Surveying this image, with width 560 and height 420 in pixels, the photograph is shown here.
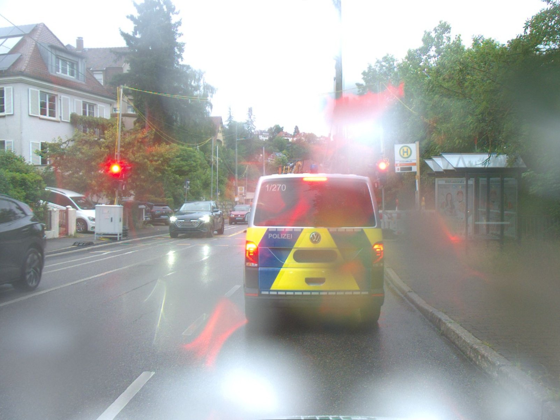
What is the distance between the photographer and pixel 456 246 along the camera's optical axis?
18.5 meters

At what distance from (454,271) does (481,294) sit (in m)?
3.17

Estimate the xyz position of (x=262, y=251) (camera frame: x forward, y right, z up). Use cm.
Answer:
(695, -22, -48)

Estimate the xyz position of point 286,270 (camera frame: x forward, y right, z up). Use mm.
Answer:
(6958, 80, -705)

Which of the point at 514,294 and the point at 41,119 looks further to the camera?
the point at 41,119

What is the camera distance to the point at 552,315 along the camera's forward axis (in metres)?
7.29

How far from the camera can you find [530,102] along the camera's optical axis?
13.8m

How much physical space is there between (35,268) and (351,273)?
19.6 feet

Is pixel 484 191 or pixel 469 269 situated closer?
pixel 469 269

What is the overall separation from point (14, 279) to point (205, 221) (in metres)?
16.7

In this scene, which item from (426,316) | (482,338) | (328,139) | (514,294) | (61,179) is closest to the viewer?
(482,338)

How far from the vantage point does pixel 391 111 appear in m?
32.7

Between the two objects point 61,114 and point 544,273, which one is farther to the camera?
point 61,114

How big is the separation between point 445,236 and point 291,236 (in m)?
13.1

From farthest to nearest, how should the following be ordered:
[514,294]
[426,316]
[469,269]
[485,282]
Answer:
[469,269]
[485,282]
[514,294]
[426,316]

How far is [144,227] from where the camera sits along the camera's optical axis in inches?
1269

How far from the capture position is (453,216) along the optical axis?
18887 millimetres

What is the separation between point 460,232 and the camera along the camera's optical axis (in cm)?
1885

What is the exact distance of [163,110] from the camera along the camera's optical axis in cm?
4658

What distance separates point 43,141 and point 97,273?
25.9m

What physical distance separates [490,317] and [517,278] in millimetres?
4458

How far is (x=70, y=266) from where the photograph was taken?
14.4 m

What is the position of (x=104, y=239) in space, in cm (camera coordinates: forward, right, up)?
(2288, -700, -114)
